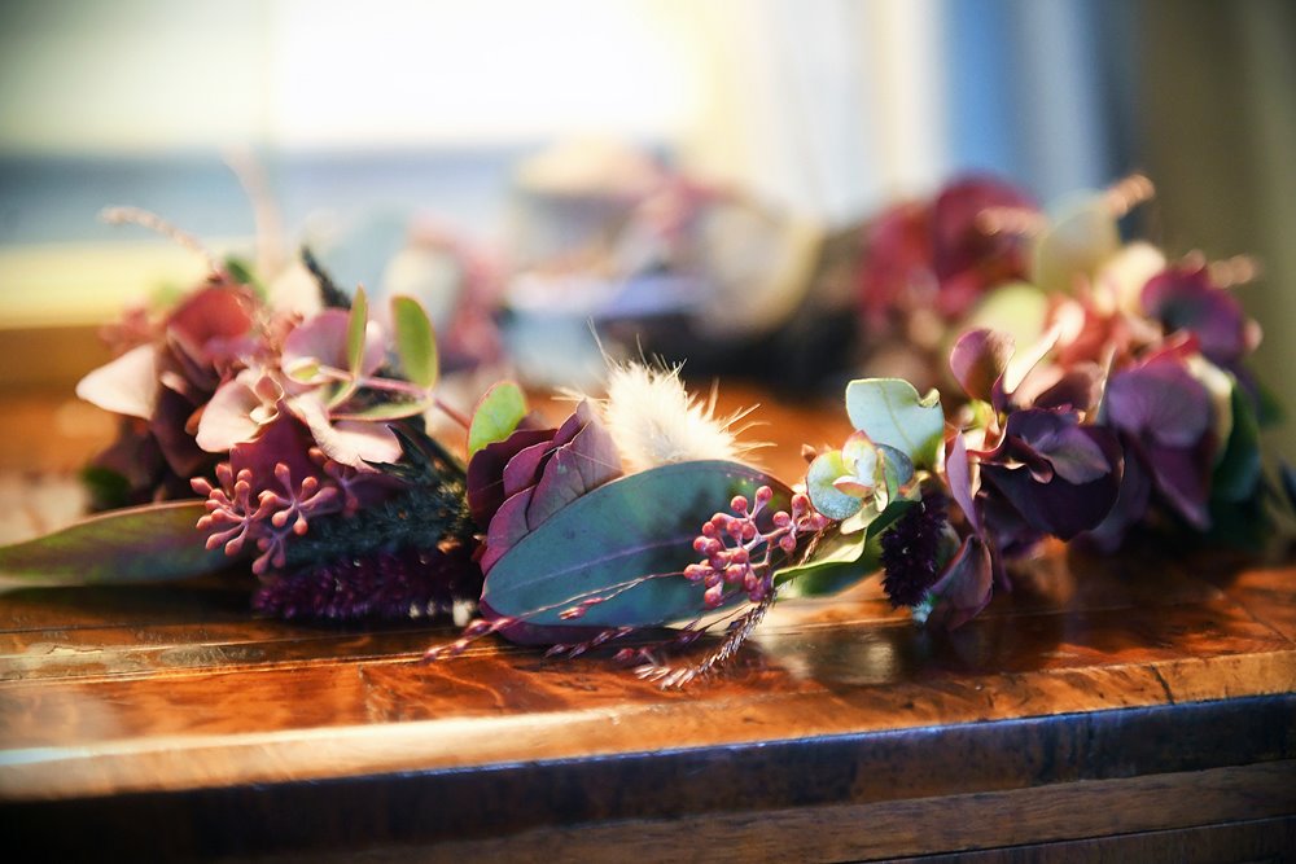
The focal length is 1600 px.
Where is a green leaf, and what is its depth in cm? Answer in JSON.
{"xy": [622, 549], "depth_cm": 31.5}
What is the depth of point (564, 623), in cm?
31.6
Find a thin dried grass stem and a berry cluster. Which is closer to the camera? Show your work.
Thin dried grass stem: pixel (162, 231), depth ≈ 35.2 cm
Berry cluster: pixel (265, 511), depth ≈ 31.8 cm
Depths: 31.8 < 35.2
Closer: berry cluster
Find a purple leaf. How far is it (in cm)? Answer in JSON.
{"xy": [551, 479], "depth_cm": 31.3}
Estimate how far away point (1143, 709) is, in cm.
29.7
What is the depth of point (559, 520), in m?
0.313
